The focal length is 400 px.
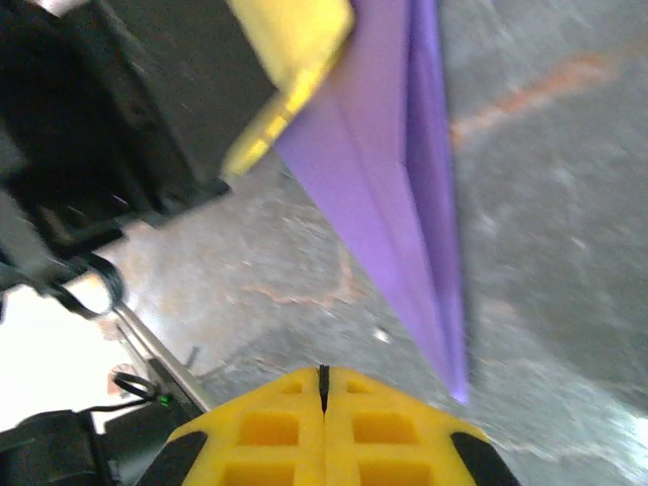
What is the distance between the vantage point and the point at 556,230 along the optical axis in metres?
0.089

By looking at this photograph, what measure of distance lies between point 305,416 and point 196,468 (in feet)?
0.066

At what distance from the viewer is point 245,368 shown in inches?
9.58

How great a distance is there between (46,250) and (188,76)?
0.054 metres

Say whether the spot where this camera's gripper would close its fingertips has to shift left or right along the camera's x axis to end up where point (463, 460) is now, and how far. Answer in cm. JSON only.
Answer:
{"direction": "right", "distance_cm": 1.9}

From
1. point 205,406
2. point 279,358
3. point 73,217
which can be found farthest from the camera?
point 205,406

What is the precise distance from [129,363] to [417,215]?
22.46 inches

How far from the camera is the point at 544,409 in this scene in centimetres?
9.8

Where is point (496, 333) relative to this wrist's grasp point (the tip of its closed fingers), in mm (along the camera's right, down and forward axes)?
(45, -10, 12)

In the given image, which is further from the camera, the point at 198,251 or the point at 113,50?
the point at 198,251

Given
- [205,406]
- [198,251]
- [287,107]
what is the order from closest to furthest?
[287,107] → [198,251] → [205,406]

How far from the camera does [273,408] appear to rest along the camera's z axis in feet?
0.235

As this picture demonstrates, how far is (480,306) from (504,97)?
2.11 inches

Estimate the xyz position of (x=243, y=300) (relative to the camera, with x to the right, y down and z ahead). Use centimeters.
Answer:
(-4.9, 3.5, 22.8)

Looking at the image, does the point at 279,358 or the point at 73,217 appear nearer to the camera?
the point at 73,217

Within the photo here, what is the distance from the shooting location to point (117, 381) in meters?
0.407

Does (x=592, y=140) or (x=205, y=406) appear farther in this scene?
(x=205, y=406)

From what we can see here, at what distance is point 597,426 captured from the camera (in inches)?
3.51

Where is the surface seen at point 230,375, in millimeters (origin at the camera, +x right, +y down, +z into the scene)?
(-66, 91, 266)

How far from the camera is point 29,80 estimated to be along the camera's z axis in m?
0.095

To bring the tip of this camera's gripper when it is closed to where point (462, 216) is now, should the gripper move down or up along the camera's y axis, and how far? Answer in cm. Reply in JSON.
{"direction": "up", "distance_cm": 4.2}

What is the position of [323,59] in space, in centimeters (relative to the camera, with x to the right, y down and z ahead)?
(-0.1, -5.5, 11.9)

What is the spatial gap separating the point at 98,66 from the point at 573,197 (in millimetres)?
123

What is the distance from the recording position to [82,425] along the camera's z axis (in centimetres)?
31.8

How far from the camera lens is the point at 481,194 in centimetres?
10.2

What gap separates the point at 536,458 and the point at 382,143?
9.8 cm

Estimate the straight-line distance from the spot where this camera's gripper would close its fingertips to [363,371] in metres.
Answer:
0.063
